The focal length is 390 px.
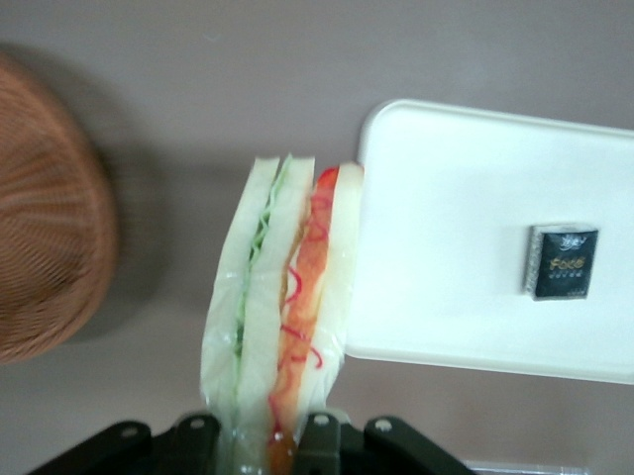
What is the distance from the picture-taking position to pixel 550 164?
0.367m

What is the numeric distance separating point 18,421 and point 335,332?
510 millimetres

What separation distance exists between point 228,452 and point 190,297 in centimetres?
30.8

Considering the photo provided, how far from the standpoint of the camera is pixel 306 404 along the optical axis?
0.404 feet

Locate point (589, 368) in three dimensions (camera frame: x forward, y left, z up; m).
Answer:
(0.436, -0.309, -0.144)

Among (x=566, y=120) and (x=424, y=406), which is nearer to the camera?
(x=566, y=120)

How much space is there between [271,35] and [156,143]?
14.5cm

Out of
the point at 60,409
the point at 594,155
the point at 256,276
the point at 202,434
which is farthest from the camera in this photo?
the point at 60,409

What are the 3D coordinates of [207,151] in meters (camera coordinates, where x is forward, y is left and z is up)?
(0.362, 0.106, 0.085)

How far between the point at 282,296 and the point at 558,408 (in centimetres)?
46.8

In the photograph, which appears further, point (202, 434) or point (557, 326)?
point (557, 326)

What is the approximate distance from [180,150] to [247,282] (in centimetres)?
26.5

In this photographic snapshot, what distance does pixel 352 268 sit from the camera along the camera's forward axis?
0.144 meters

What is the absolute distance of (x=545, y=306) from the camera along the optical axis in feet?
1.348

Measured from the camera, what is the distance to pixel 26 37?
1.086ft

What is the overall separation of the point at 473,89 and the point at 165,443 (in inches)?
14.22

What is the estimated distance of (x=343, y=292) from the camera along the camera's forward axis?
0.139 m

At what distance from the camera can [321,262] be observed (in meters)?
0.143

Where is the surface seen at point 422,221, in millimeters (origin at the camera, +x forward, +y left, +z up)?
(382, -102, 21)

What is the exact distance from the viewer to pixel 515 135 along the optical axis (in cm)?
35.9

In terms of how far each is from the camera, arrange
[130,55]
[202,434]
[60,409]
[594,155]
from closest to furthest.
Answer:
[202,434]
[130,55]
[594,155]
[60,409]

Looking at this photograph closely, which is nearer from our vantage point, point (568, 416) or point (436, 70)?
point (436, 70)

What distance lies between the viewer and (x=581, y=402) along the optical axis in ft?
1.477
